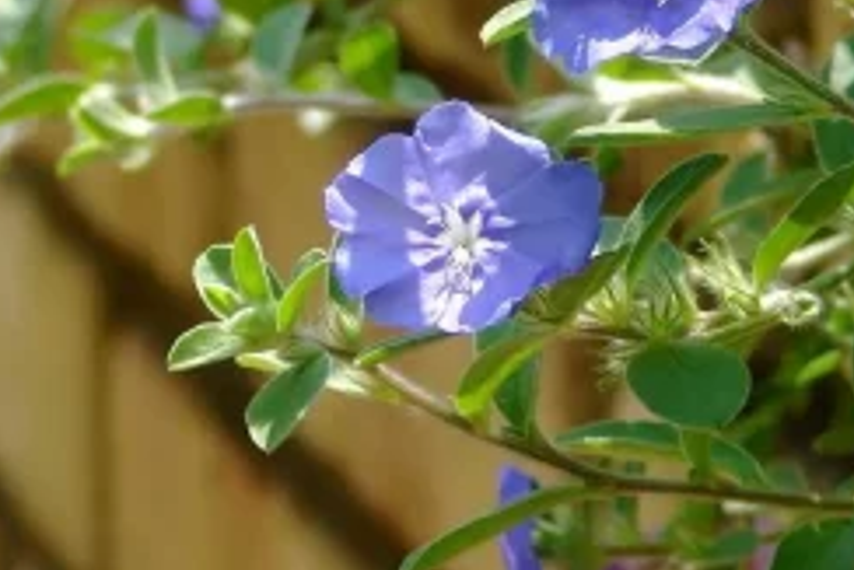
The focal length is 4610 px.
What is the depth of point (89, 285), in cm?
70.0
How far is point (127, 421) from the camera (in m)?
0.690
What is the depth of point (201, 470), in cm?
66.3
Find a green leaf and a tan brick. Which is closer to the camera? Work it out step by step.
Green leaf: at (491, 526), depth ≈ 43.5 cm
Tan brick: at (15, 354), depth ≈ 73.9 cm
Comparison: 43.5 < 73.9
Closer to the camera: green leaf
